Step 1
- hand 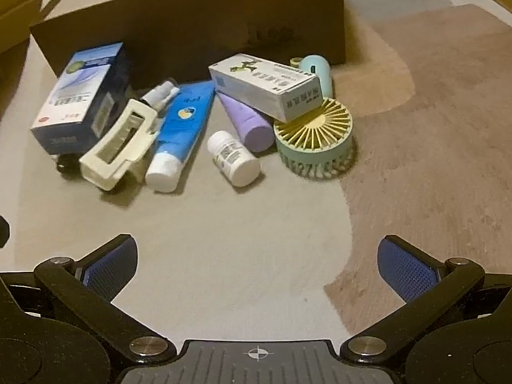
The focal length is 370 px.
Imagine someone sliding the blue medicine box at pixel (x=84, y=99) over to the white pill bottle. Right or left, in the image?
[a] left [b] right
[b] right
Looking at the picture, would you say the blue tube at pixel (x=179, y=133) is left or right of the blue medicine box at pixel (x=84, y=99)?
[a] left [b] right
[b] right
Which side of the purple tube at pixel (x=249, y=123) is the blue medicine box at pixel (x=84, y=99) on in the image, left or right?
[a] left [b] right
[a] left
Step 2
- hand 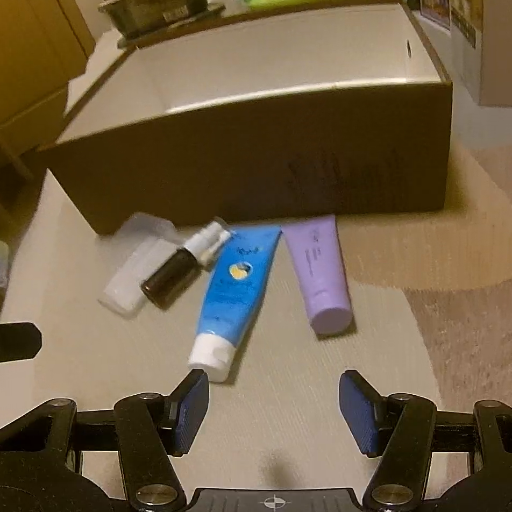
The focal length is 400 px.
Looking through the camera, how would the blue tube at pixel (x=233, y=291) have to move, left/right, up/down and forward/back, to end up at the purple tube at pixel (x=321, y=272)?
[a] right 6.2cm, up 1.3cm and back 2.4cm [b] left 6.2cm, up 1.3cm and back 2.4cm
[a] right 6.2cm, up 1.3cm and back 2.4cm
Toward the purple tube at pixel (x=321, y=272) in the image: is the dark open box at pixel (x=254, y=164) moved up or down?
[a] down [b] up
[a] down
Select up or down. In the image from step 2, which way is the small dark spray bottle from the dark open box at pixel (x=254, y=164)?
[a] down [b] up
[a] down
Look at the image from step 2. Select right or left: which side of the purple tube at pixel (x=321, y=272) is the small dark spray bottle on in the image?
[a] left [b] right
[a] left
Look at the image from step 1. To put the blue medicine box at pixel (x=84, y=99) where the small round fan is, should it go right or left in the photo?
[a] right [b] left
[a] right
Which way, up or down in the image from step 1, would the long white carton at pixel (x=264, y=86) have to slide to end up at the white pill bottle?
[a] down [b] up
[a] down
